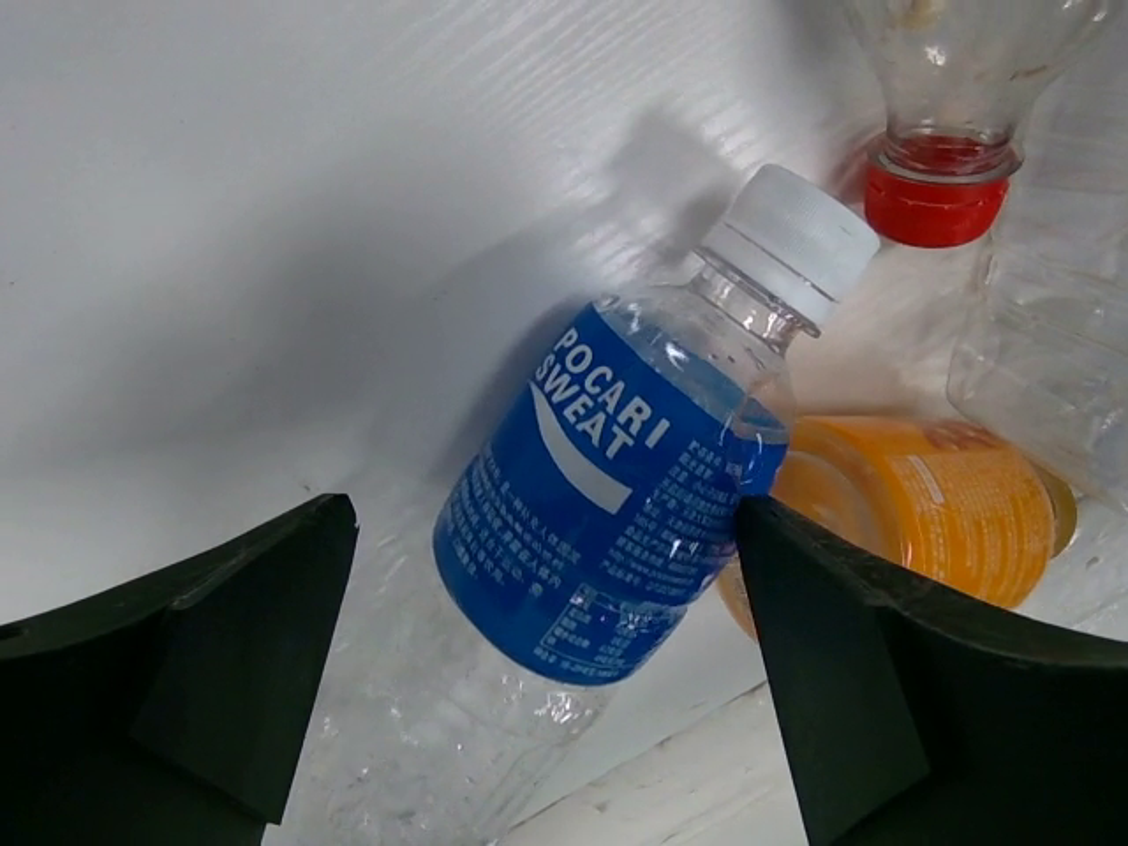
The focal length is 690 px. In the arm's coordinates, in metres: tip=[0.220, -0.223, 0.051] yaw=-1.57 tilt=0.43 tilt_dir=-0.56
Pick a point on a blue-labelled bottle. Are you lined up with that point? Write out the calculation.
Blue-labelled bottle: at (608, 494)
Where the gripper would land: (541, 508)
Gap right in the image ≈ 0.010 m
Gap up in the image ≈ 0.011 m
Image right, in the arm's axes = (cos(yaw), sin(yaw)) = (cos(-1.57), sin(-1.57)) = (0.001, -1.000)
Image up, in the arm's axes = (-sin(yaw), cos(yaw)) = (1.000, 0.001)
Move = gap right · image right + gap up · image up = 0.010 · (0.001, -1.000) + 0.011 · (1.000, 0.001) = (0.011, -0.010) m
New position = tip + move = (0.220, -0.223) + (0.011, -0.010) = (0.231, -0.233) m
Distance to move = √(0.011² + (-0.010)²) = 0.015 m
Lined up (within 0.02 m)? 0.015 < 0.02, so yes
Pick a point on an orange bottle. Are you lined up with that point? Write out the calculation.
Orange bottle: at (917, 520)
Where the gripper would land: (541, 508)
Gap right in the image ≈ 0.079 m
Gap up in the image ≈ -0.004 m
Image right, in the arm's axes = (cos(yaw), sin(yaw)) = (cos(-1.57), sin(-1.57)) = (0.001, -1.000)
Image up, in the arm's axes = (-sin(yaw), cos(yaw)) = (1.000, 0.001)
Move = gap right · image right + gap up · image up = 0.079 · (0.001, -1.000) + (-0.004) · (1.000, 0.001) = (-0.004, -0.079) m
New position = tip + move = (0.220, -0.223) + (-0.004, -0.079) = (0.216, -0.302) m
Distance to move = √((-0.004)² + (-0.079)²) = 0.079 m
Lined up (within 0.02 m)? 0.079 ≥ 0.02, so no
